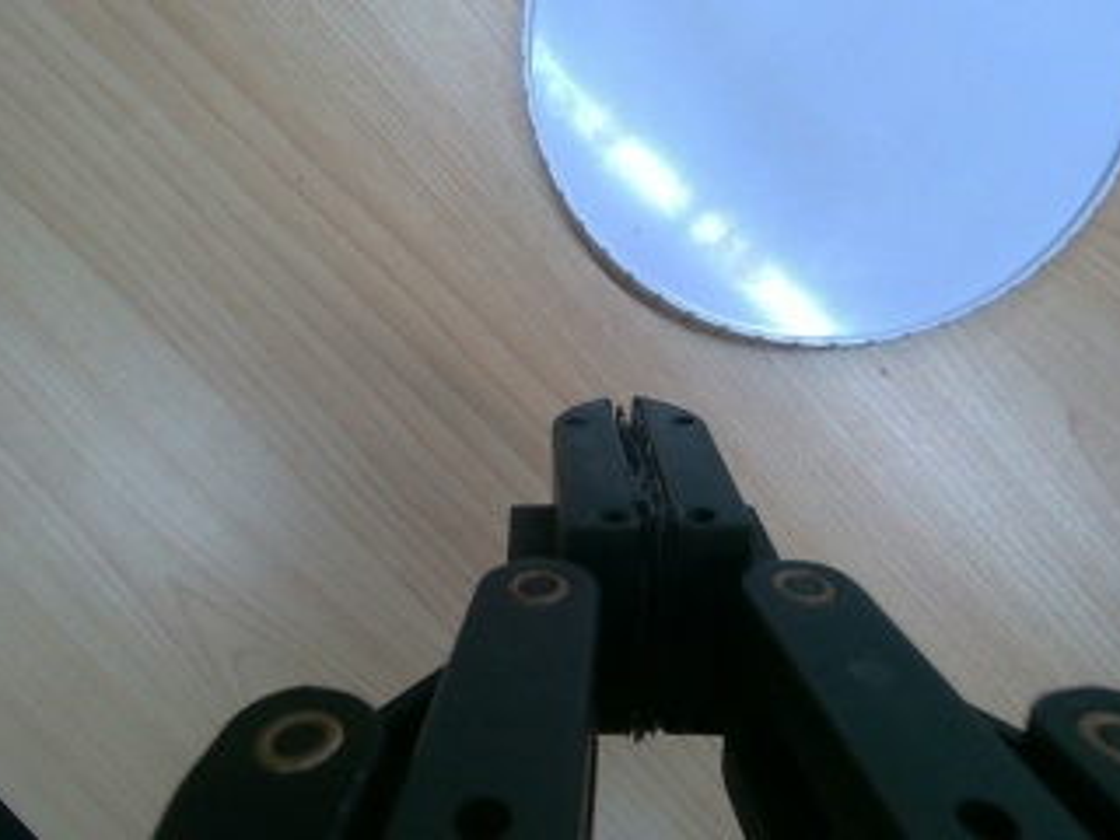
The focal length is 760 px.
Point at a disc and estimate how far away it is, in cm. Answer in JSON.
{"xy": [831, 162], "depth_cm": 21.1}
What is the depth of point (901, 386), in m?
0.222
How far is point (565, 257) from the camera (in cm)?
22.8
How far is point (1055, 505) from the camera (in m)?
0.219
